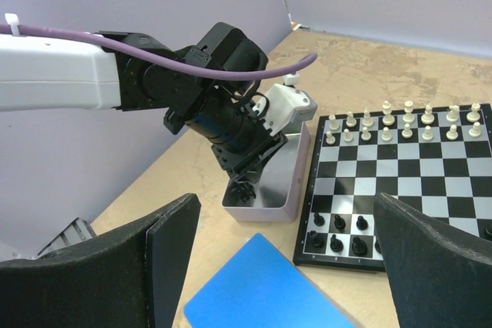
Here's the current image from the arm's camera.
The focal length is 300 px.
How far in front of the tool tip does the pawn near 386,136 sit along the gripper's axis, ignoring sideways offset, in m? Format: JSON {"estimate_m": 0.264}
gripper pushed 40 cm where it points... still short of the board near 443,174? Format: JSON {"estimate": false}
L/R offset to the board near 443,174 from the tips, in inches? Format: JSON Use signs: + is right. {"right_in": 8.8}
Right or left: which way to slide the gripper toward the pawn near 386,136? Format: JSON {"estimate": "right"}
